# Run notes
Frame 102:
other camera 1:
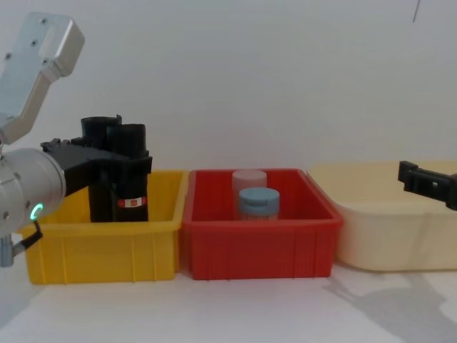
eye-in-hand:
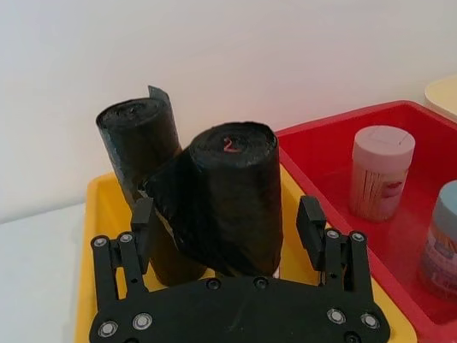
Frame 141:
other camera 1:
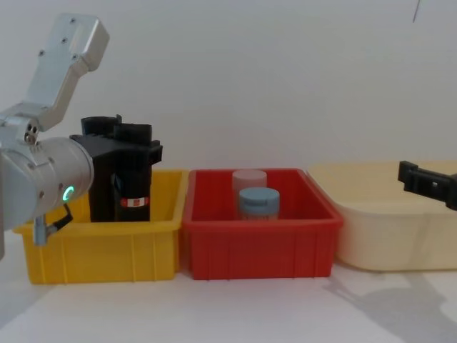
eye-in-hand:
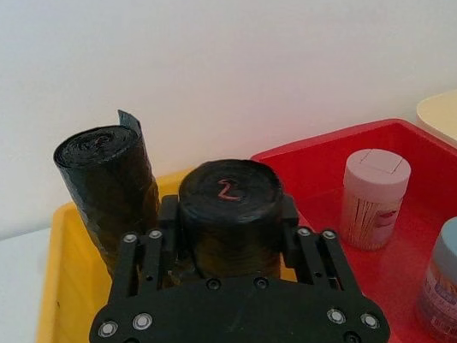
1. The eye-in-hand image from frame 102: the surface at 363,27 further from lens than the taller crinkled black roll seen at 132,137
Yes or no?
Yes.
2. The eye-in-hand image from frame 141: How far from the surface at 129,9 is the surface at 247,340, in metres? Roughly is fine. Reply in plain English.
As the crow flies, the surface at 247,340 to the surface at 129,9 is 0.30 m.
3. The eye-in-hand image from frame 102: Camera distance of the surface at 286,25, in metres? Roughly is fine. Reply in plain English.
The estimated depth of the surface at 286,25 from the camera is 0.38 m.
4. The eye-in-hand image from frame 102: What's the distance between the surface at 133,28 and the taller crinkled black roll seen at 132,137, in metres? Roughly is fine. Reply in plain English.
Between the surface at 133,28 and the taller crinkled black roll seen at 132,137, the distance is 0.18 m.
